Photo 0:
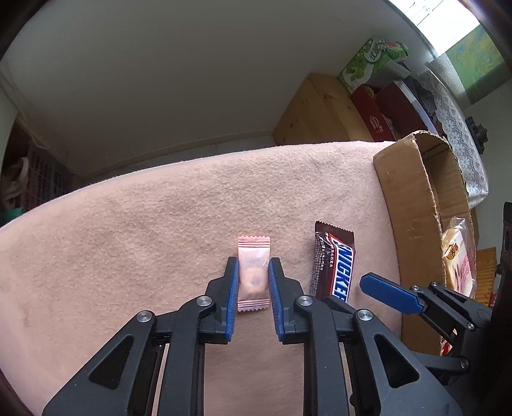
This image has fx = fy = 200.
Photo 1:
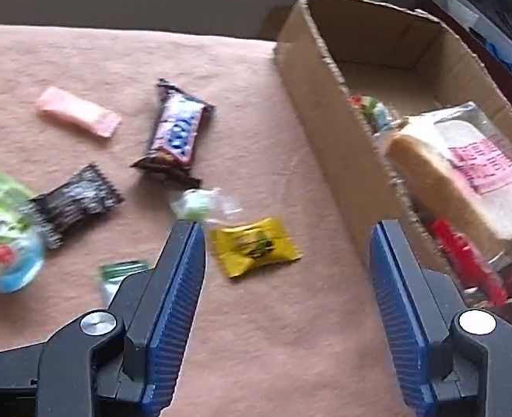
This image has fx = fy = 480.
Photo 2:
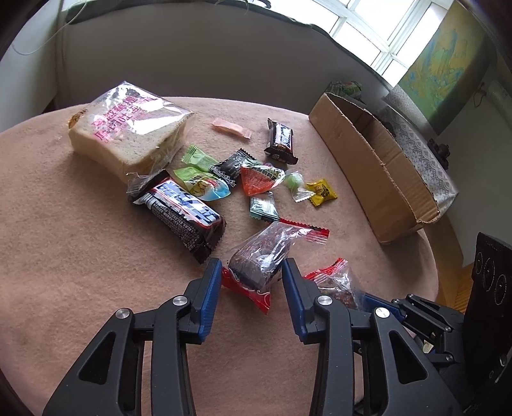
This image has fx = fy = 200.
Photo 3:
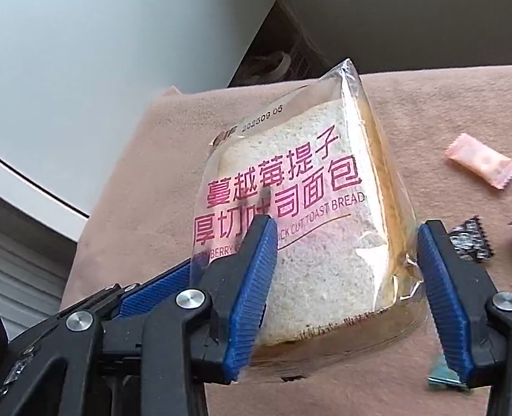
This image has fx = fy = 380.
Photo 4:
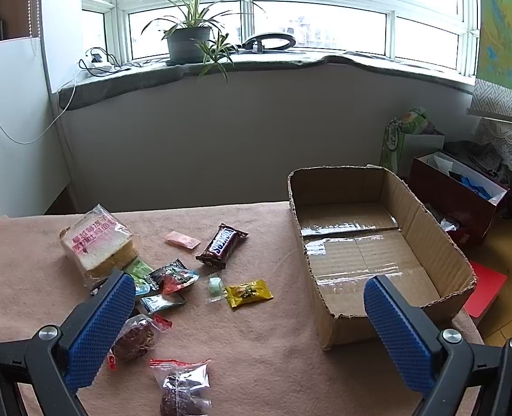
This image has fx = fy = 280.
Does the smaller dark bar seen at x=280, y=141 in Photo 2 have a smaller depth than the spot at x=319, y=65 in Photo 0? yes
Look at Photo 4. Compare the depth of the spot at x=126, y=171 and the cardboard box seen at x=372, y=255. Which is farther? spot at x=126, y=171
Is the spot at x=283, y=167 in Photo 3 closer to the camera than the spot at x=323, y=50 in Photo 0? yes
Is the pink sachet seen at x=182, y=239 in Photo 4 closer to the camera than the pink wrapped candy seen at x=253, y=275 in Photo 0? no
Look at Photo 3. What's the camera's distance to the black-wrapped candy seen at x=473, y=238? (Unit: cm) 19.5
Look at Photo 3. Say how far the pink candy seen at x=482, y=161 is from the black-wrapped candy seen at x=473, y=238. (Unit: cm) 5.2
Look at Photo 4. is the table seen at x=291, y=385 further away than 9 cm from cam yes
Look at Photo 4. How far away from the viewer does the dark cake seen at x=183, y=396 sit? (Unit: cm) 17.5
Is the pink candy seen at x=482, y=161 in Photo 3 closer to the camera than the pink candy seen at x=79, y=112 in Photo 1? yes
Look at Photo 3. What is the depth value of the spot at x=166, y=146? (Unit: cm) 46.5
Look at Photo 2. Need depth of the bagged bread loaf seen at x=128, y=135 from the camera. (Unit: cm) 12.7
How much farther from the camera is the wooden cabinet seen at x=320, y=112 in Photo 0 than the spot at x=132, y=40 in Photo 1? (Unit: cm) 27.7
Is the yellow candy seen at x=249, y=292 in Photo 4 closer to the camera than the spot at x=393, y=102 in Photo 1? yes
